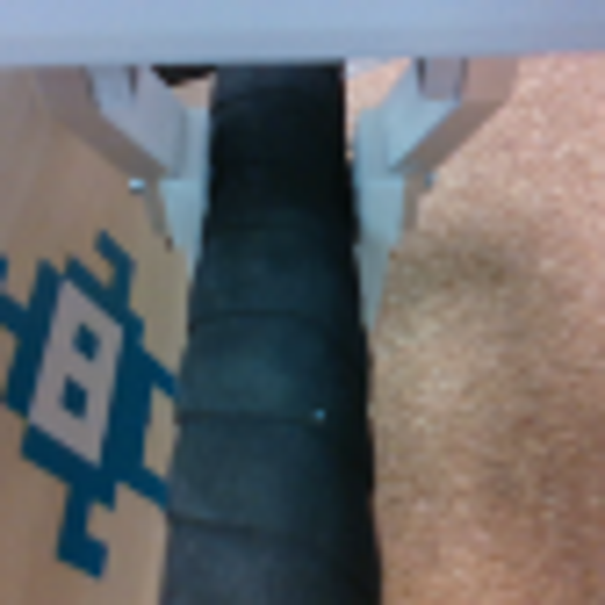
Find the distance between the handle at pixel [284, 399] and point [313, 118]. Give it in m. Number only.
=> 0.070
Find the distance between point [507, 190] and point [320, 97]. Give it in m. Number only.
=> 0.168
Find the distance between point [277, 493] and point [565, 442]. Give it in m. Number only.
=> 0.159
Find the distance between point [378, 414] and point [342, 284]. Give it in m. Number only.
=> 0.147
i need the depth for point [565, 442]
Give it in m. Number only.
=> 0.250
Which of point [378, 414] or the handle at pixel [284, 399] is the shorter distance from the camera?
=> handle at pixel [284, 399]
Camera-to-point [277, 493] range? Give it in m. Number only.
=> 0.119
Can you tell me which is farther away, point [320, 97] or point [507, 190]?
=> point [507, 190]
